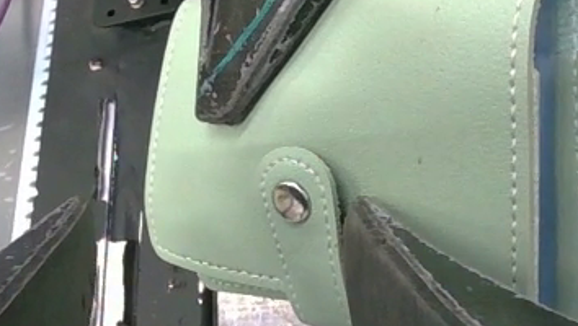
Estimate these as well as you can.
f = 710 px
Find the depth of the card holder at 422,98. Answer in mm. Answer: Somewhere near 126 mm.
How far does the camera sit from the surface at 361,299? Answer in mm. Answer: The depth is 132 mm.
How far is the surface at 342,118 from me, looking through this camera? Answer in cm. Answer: 14.0 cm or so.
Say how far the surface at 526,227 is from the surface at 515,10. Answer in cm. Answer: ~3.5 cm
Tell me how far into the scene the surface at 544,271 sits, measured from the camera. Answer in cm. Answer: 12.5 cm, roughly.
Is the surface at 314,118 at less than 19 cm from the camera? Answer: Yes
